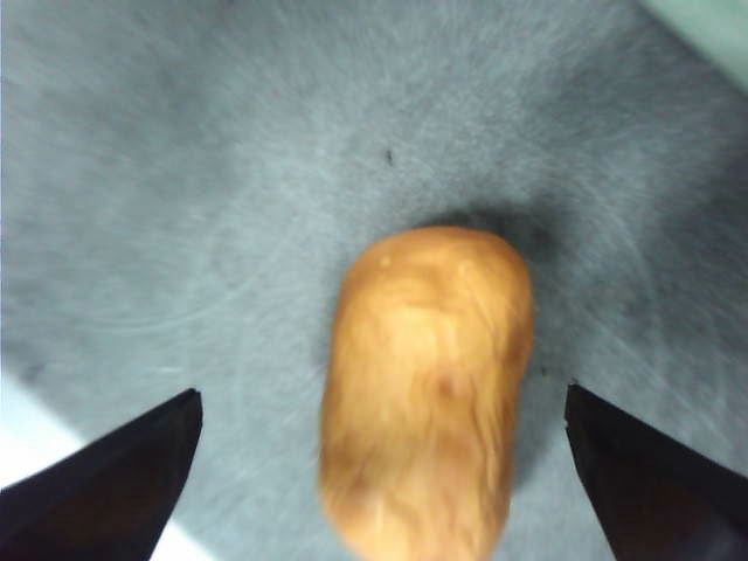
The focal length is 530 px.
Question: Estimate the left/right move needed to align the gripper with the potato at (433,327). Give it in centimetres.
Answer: Right by 0.9 cm

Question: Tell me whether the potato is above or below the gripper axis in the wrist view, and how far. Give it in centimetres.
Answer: Up by 2.2 cm

